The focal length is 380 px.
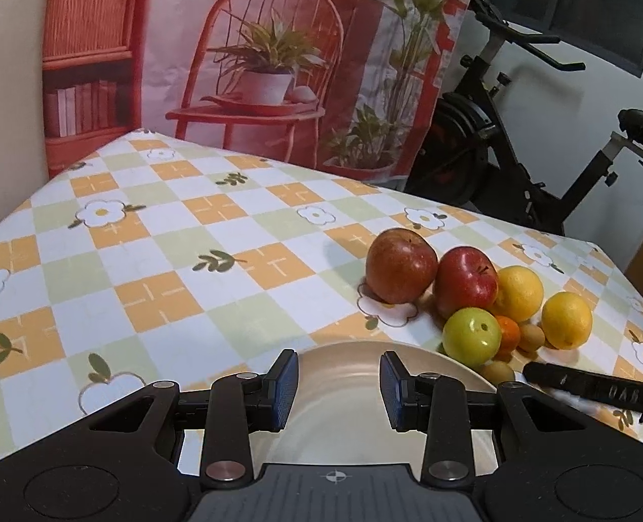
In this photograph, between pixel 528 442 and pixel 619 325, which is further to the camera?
pixel 619 325

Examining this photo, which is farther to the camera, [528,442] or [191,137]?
[191,137]

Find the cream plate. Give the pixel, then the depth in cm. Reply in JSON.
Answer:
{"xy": [345, 429], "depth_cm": 20.5}

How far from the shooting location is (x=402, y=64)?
1.062 metres

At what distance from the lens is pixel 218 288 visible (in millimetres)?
293

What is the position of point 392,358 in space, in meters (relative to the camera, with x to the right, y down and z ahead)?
(0.026, 0.037, 0.138)

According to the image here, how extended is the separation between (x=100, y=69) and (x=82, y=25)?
10.4cm

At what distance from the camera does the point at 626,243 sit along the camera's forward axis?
3.623 ft

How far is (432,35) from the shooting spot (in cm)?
104.7

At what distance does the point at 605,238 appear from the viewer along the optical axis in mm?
1169

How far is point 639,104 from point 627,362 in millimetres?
1234

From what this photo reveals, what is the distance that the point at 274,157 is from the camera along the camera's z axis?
992 mm

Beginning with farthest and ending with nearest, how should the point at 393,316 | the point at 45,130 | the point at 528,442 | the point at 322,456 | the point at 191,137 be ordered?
the point at 191,137 → the point at 45,130 → the point at 393,316 → the point at 322,456 → the point at 528,442

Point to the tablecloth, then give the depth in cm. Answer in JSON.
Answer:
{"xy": [167, 252], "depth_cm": 31.2}

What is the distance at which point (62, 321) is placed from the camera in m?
0.223

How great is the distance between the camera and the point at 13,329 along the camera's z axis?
202 mm

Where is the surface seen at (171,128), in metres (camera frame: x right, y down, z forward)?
(-0.333, -0.294, 0.761)

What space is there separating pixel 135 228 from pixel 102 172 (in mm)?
143

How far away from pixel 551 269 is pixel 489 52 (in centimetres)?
106.1
